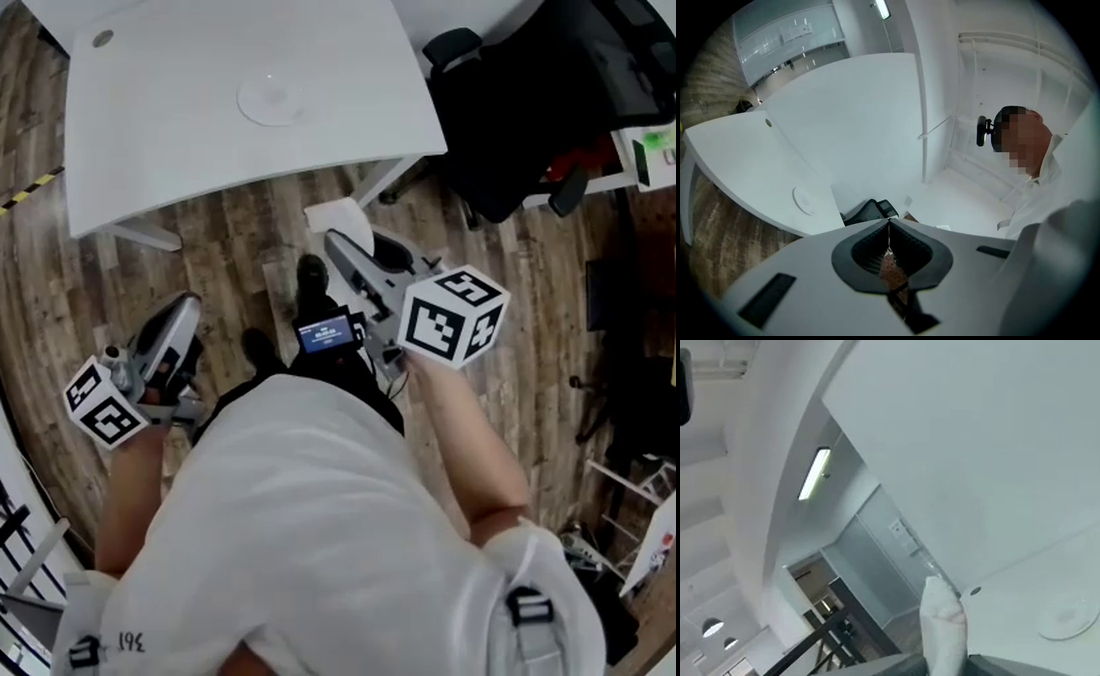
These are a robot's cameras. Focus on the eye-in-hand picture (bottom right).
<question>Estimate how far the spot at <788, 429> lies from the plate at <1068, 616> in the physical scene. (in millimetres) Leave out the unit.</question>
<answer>1813</answer>
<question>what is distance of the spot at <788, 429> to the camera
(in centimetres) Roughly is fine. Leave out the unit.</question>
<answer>147</answer>
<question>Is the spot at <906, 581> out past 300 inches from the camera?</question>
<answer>no</answer>
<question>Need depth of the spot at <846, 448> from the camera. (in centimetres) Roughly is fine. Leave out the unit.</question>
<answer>378</answer>
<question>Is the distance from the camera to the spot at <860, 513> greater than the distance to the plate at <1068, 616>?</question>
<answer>yes</answer>
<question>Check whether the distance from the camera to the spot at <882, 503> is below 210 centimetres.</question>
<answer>no</answer>
